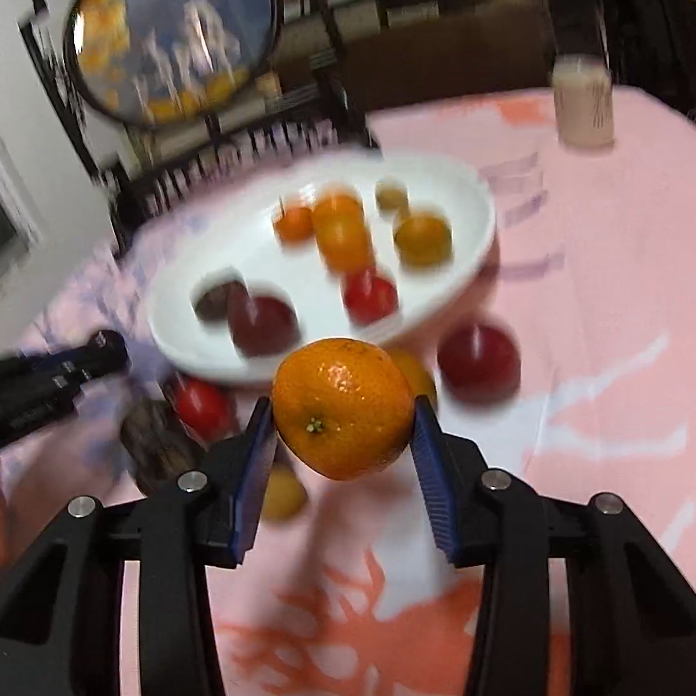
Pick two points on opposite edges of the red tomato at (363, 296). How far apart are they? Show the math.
Real size ~ 2.8 cm
Endpoints: (344, 304), (395, 286)
Size in the image = sqrt((395 - 344)**2 + (304 - 286)**2) = 54 px
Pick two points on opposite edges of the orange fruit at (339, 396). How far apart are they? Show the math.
Real size ~ 4.0 cm
Endpoints: (322, 340), (364, 474)
Size in the image = sqrt((364 - 322)**2 + (474 - 340)**2) = 140 px
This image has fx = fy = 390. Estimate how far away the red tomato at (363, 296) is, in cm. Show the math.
Depth = focal length * real size / size in the image = 390 * 2.8 / 54 = 20.2 cm
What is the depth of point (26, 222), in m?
1.001
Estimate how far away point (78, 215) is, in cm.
116.0
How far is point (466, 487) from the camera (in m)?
0.076
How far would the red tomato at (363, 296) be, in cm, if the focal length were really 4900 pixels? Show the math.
Depth = focal length * real size / size in the image = 4900 * 2.8 / 54 = 254.1 cm
